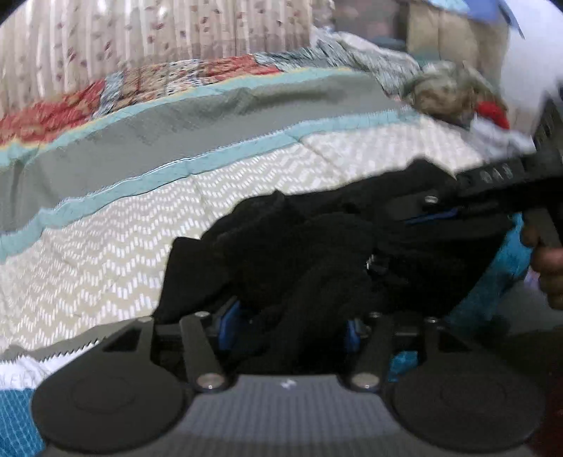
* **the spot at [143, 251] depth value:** 293mm
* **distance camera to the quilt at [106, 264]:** 272mm
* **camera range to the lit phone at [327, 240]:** can't see any lit phone
